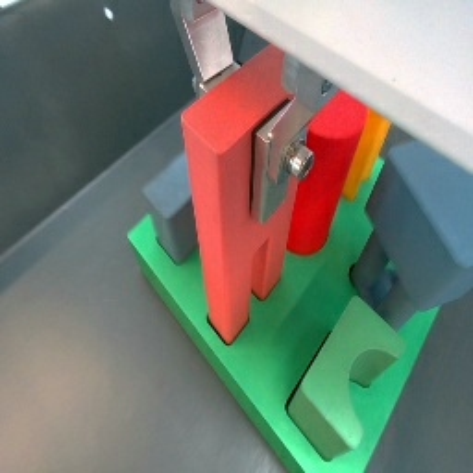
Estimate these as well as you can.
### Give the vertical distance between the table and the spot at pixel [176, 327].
0.0 inches

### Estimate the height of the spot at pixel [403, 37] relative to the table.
9.2 inches

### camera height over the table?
10.5 inches

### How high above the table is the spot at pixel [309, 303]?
2.0 inches

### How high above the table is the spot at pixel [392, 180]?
5.6 inches

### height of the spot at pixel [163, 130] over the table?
0.0 inches

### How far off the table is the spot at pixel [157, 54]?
2.5 inches

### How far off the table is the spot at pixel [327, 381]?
4.0 inches

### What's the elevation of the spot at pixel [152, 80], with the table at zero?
1.8 inches

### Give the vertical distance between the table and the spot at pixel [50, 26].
4.9 inches

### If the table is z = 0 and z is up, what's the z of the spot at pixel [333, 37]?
9.1 inches

